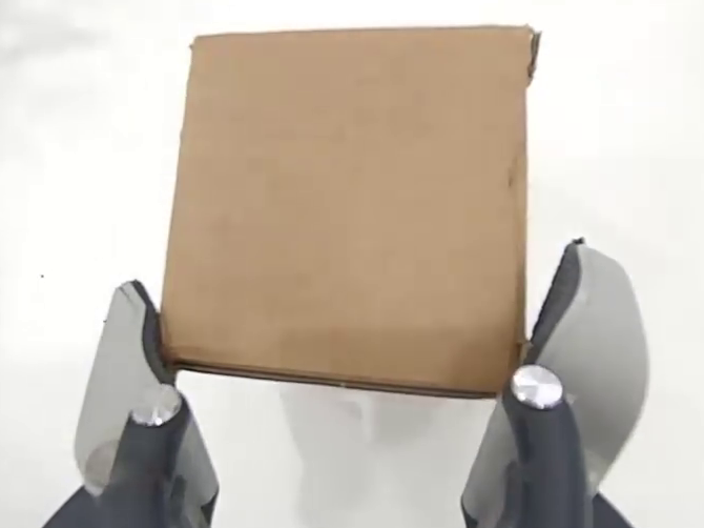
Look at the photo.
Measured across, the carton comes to 7.7 cm.
